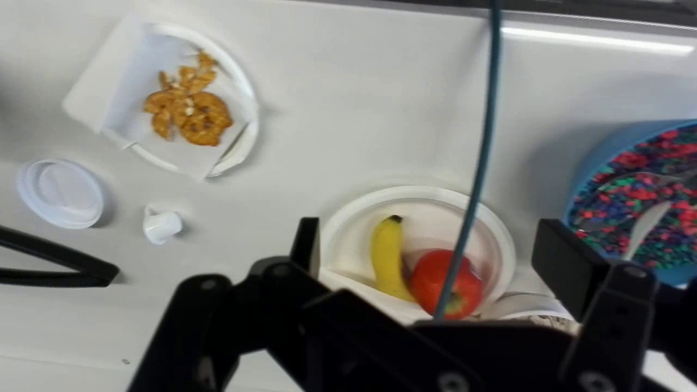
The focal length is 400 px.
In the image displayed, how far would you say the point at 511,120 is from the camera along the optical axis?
0.368 meters

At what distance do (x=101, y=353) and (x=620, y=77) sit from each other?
795 mm

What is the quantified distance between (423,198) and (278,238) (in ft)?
0.593

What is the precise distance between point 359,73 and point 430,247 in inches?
8.35

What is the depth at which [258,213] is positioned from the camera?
459 mm

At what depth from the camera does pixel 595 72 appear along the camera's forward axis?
336 mm

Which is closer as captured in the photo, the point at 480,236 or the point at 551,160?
the point at 551,160

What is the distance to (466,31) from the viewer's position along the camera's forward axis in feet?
1.083

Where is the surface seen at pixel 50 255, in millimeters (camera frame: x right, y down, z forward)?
(-384, 73, 509)

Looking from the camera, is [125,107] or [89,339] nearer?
[125,107]

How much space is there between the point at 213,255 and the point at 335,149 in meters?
0.223

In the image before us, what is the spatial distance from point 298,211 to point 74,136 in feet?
0.817

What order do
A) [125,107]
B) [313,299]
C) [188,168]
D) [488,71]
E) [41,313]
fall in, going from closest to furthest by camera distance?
[313,299] < [488,71] < [125,107] < [188,168] < [41,313]

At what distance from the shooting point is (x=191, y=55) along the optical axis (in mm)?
355

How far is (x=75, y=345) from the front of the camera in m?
0.648

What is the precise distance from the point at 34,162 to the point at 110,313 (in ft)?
0.842

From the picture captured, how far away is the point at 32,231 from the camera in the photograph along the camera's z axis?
0.511 m

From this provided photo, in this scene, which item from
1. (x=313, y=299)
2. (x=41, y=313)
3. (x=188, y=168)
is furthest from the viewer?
(x=41, y=313)

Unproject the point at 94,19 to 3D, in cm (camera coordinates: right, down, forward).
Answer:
(-22.8, -15.7, 35.4)

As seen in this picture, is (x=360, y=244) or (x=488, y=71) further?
(x=360, y=244)

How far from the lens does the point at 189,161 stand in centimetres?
41.6

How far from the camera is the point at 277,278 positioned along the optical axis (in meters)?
0.112

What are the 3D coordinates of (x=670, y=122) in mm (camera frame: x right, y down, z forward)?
(269, -64, 337)
